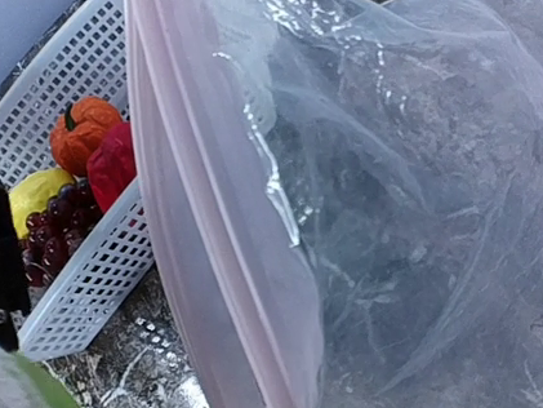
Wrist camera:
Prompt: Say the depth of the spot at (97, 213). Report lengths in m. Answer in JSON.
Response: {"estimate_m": 0.365}

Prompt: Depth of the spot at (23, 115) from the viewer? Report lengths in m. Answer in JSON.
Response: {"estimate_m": 0.411}

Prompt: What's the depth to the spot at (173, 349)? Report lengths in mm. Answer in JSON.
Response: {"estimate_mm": 324}

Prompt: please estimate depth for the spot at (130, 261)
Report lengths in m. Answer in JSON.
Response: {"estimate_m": 0.320}

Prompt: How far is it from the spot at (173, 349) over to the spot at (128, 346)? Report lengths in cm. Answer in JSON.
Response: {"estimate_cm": 4.8}

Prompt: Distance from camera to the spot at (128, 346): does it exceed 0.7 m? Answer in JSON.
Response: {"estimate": false}

